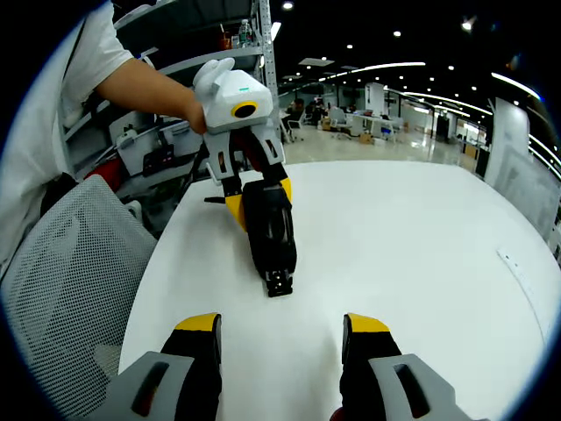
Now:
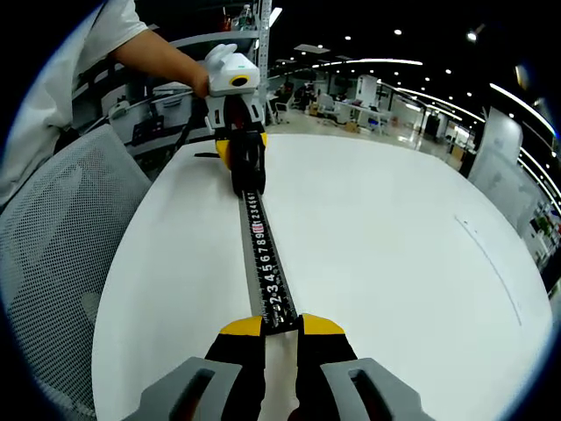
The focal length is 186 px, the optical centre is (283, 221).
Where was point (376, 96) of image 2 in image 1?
[385, 104]
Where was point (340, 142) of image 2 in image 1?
[366, 166]
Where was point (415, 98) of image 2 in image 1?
[422, 100]
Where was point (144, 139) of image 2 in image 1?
[155, 169]
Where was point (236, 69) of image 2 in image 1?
[237, 94]
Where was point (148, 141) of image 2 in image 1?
[160, 171]
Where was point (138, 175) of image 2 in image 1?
[141, 232]
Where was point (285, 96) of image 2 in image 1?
[296, 113]
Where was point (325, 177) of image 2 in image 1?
[362, 224]
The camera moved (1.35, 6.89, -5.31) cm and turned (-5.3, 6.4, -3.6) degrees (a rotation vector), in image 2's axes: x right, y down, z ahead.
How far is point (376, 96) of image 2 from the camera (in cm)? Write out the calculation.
Same point in image 1: (385, 104)
Lens distortion: too large to triangulate
Estimated depth ≈ 424.1 cm
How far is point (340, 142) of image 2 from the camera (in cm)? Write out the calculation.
Same point in image 1: (366, 166)
Lens distortion: too large to triangulate
Estimated depth ≈ 56.5 cm
